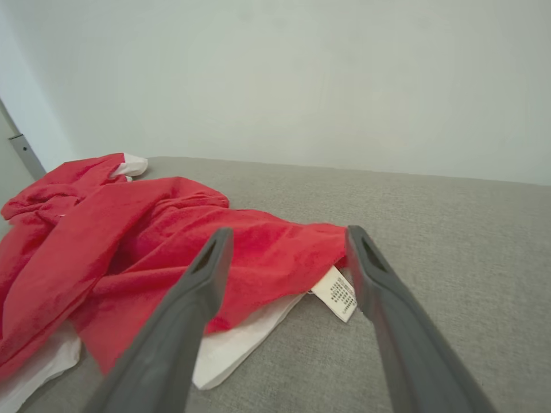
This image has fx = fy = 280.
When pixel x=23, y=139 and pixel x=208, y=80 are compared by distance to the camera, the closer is pixel x=208, y=80.
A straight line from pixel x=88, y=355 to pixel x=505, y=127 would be 0.619 m long.
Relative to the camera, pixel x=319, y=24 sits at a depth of 0.514 m.
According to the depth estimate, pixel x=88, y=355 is 0.207 m from the camera.
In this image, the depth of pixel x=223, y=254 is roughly 0.098 m.
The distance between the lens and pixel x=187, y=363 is 0.068 m.
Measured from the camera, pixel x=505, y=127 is 0.442 m away.
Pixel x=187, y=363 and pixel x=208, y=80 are 0.703 m apart.
